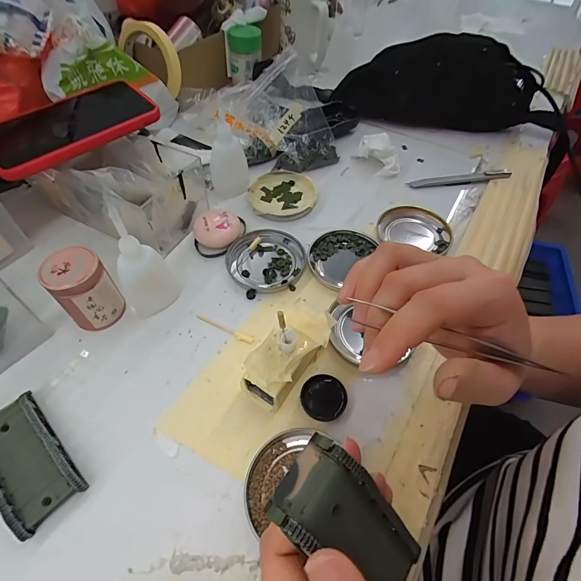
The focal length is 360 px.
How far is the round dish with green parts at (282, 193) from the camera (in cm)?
43.0
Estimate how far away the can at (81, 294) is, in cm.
30.8
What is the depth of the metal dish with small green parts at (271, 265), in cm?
36.8
